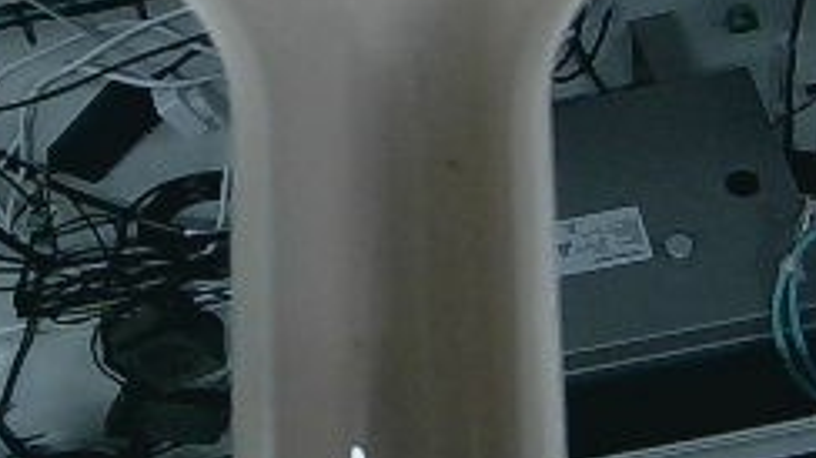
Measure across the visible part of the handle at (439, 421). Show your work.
Real size: about 2.8 cm
Opposite edges: (239, 421), (560, 421)
Size in pixels = 560 - 239 = 321 px
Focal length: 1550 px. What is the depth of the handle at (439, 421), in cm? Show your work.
Depth = focal length * real size / size in pixels = 1550 * 2.8 / 321 = 13.5 cm
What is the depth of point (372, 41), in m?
0.139
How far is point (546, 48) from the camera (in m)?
0.139
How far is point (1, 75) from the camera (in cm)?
148.2
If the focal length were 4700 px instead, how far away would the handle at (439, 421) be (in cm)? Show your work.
Depth = focal length * real size / size in pixels = 4700 * 2.8 / 321 = 41.0 cm
